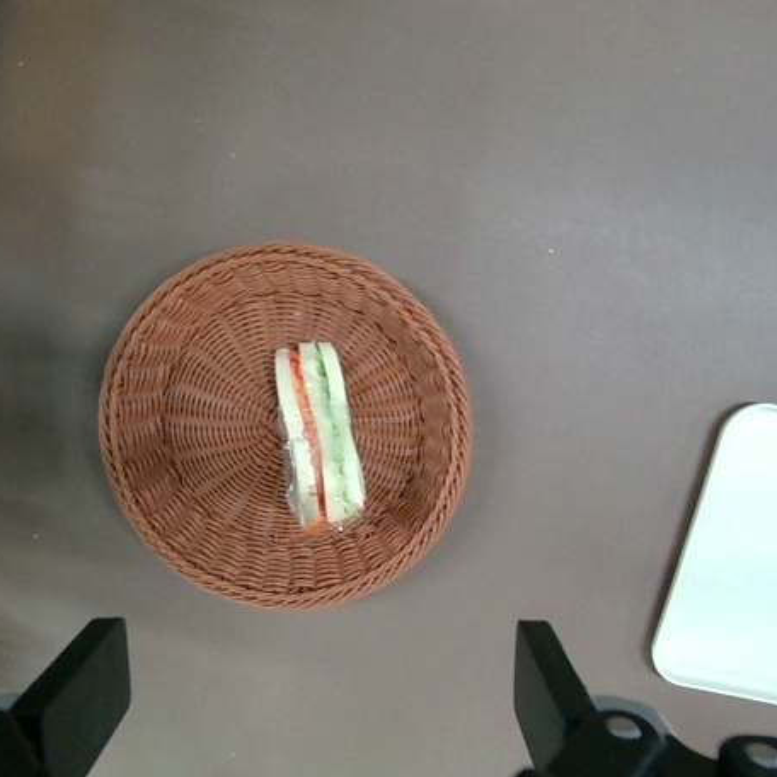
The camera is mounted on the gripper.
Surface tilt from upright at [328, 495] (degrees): 53
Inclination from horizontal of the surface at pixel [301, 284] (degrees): 53
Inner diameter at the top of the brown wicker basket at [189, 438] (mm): 274
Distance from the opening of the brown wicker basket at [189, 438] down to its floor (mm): 45
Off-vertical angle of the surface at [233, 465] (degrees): 89
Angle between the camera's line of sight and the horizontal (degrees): 82
